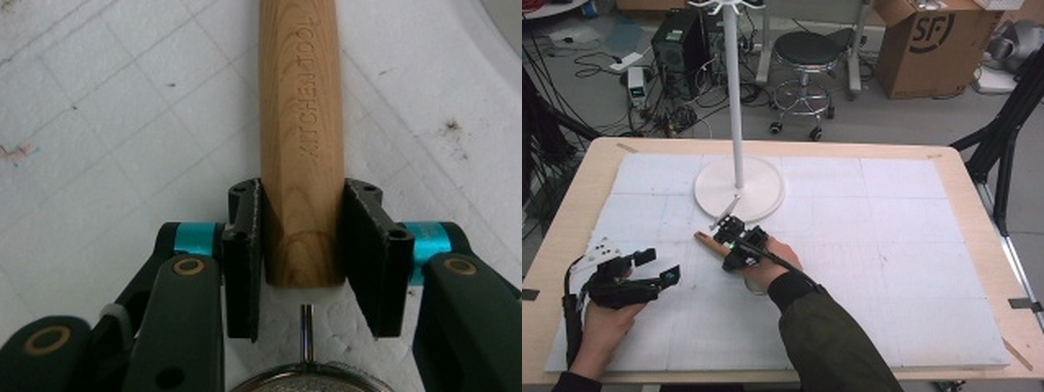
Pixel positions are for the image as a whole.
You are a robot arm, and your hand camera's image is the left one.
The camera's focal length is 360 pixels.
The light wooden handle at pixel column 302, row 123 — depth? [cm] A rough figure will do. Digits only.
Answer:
10
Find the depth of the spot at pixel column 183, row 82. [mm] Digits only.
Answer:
113
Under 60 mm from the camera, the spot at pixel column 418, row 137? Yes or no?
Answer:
No.
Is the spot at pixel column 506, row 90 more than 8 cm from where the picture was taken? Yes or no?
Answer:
Yes.
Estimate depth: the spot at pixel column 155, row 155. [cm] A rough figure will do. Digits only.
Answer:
11
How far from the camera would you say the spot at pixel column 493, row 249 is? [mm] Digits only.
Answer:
106
